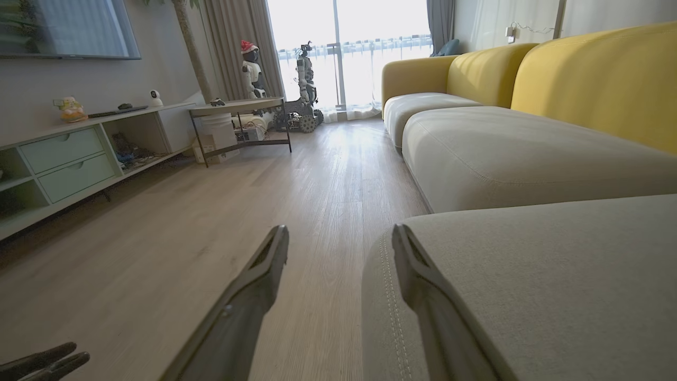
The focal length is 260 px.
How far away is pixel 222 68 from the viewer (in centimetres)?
336.6

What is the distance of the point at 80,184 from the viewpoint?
1389mm

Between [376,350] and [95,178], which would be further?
[95,178]

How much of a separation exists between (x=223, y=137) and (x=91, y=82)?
0.93 metres

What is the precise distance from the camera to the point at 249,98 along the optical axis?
345.1 cm

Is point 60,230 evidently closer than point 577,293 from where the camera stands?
No

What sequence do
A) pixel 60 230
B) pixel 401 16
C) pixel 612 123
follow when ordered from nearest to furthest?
pixel 612 123, pixel 60 230, pixel 401 16

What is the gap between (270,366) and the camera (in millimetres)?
594

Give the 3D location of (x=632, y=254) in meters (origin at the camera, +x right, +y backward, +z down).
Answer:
(0.341, -0.290, 0.074)

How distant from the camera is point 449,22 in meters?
3.32

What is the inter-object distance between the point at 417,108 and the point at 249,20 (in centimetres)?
284.0

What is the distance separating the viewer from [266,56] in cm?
344.0

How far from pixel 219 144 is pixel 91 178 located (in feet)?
3.17

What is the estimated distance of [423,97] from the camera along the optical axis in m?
2.05

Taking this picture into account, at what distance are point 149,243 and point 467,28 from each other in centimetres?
348.3

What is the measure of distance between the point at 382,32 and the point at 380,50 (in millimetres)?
218

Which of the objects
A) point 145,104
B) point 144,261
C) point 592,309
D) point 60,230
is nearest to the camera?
point 592,309

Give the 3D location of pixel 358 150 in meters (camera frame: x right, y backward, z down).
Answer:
(0.179, -2.204, -0.334)

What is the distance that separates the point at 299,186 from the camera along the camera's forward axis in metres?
1.61

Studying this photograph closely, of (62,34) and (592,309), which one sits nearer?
(592,309)

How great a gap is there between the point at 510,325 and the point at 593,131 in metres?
0.92

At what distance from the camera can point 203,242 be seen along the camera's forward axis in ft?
3.70

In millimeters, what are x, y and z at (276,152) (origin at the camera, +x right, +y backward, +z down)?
(-557, -2451, -347)
